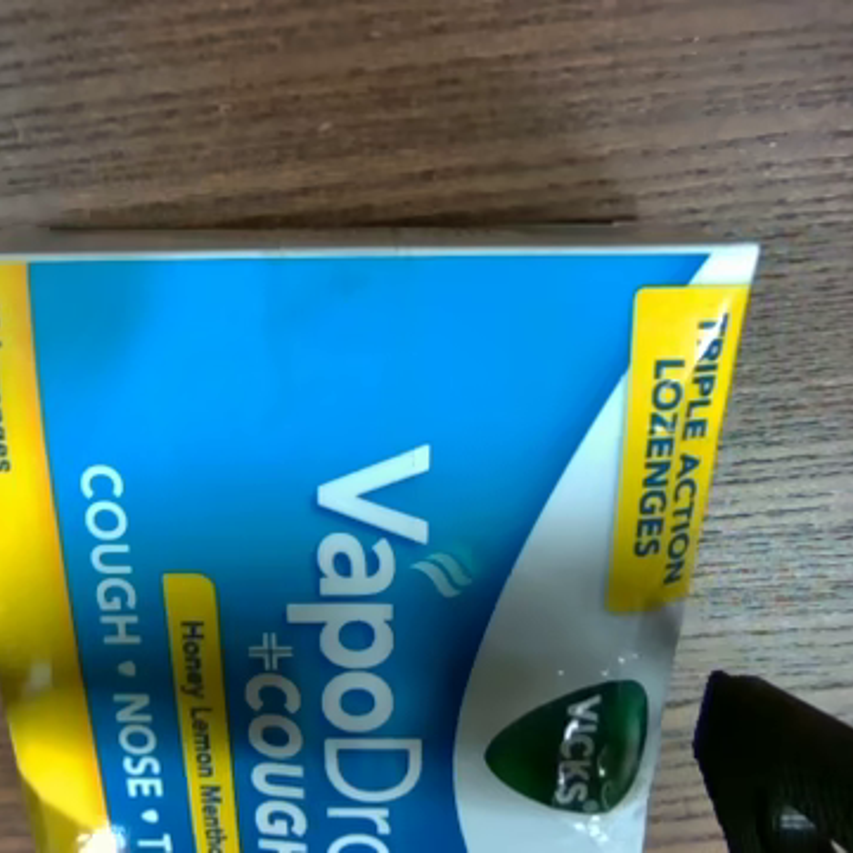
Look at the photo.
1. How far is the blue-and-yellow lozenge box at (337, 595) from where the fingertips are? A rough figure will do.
1 in
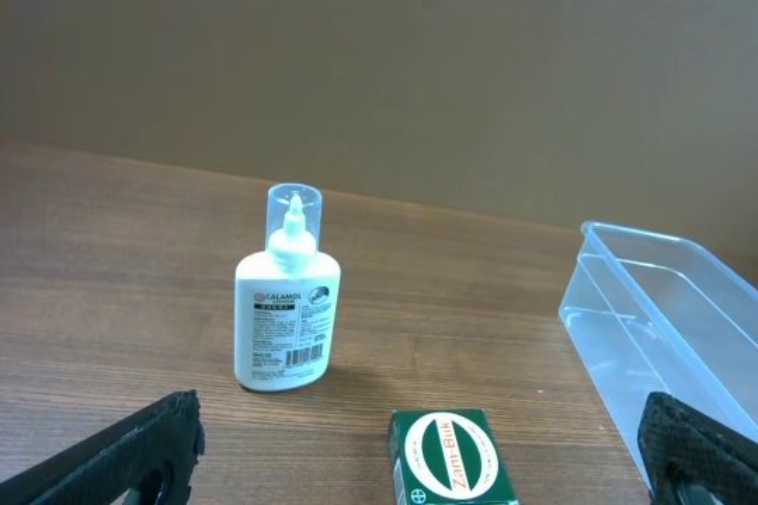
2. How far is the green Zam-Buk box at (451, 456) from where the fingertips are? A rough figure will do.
7 in
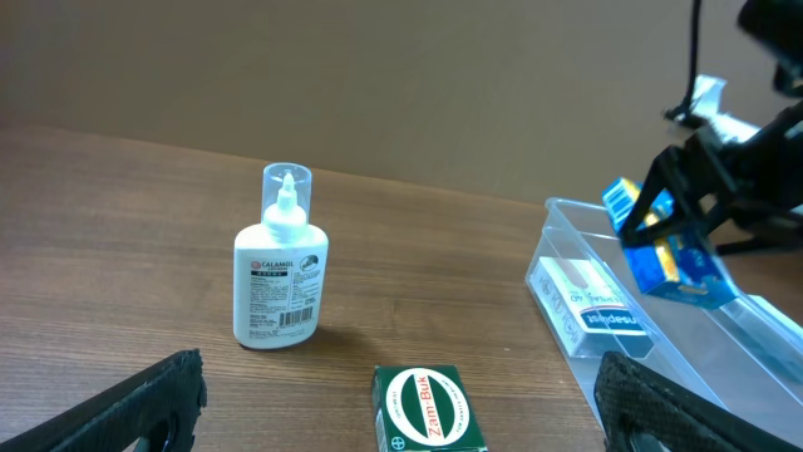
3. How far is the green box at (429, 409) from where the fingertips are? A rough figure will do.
7 in
